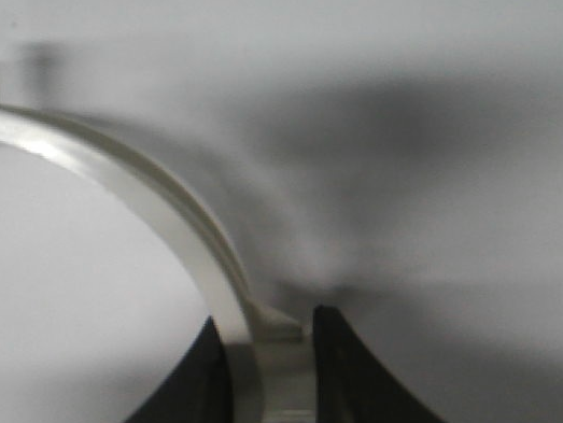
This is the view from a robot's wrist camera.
distance camera to the point at (154, 395) = 82mm.
estimated 3D distance, the point at (43, 106) to the point at (350, 84) = 73mm.
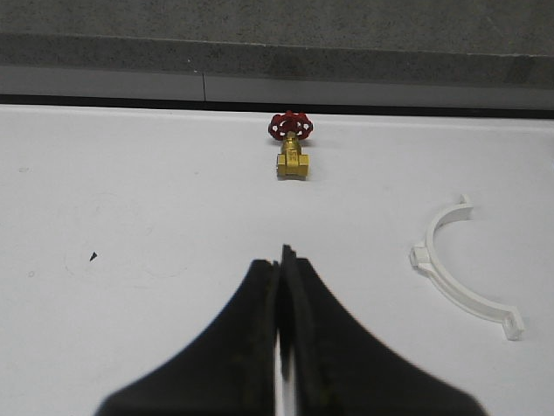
distance camera to the point at (221, 365) = 70mm.
estimated 3D distance, the point at (457, 350) to the point at (444, 273) = 65mm.
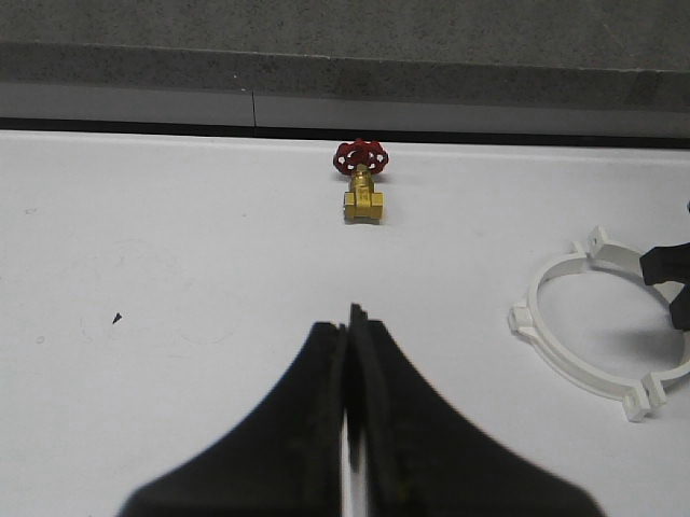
distance camera to the point at (430, 487) = 60mm.
estimated 3D distance, the point at (618, 438) to the point at (198, 224) = 359mm.
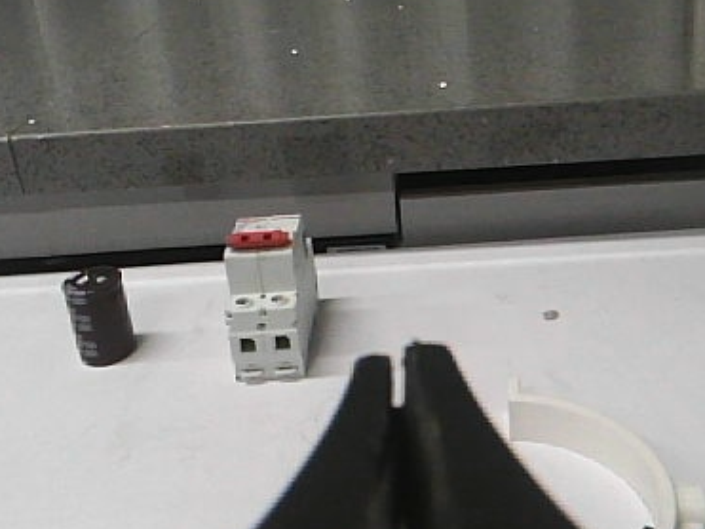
distance camera to the point at (531, 261) = 575mm.
estimated 3D distance, the point at (700, 158) to the point at (531, 440) = 247mm.
